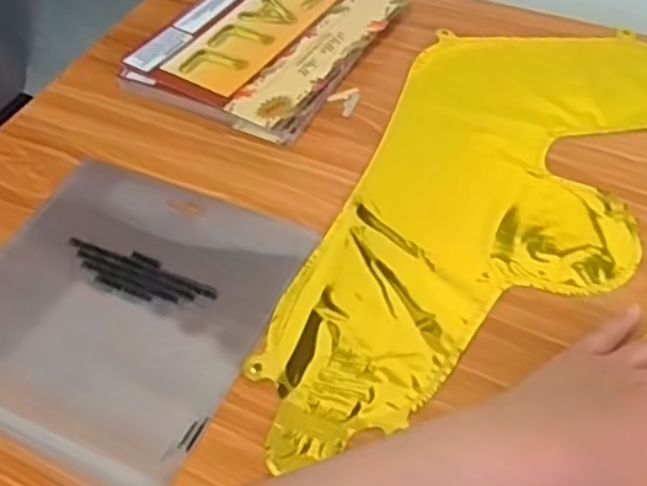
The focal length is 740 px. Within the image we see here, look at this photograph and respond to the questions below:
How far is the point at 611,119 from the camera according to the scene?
546 mm

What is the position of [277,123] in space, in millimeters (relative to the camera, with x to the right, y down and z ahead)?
(-34, -89, 548)

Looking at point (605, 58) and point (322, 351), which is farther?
point (605, 58)

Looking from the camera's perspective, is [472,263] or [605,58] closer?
[472,263]

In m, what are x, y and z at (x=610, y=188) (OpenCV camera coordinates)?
(0.199, -0.037, 0.503)

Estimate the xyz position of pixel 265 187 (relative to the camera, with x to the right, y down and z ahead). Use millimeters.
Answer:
(-42, -41, 541)

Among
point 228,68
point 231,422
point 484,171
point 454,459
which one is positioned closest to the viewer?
point 454,459

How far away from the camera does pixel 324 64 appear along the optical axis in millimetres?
585

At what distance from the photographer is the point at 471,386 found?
1.387 ft

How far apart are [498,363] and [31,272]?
30.6 cm

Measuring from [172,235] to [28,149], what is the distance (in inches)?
6.06

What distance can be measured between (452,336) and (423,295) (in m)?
0.034

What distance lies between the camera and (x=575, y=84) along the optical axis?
0.560 meters

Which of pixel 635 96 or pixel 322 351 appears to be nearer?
pixel 322 351

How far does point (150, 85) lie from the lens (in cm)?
59.5

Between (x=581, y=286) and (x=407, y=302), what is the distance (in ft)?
0.359

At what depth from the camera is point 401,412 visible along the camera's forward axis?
418mm

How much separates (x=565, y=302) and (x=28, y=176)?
0.401 m

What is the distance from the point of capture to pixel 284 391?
0.432 metres

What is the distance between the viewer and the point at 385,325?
45.6 centimetres

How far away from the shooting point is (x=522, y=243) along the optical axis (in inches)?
19.00

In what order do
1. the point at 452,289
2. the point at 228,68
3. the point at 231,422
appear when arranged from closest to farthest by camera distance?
1. the point at 231,422
2. the point at 452,289
3. the point at 228,68

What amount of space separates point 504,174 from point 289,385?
0.216 meters
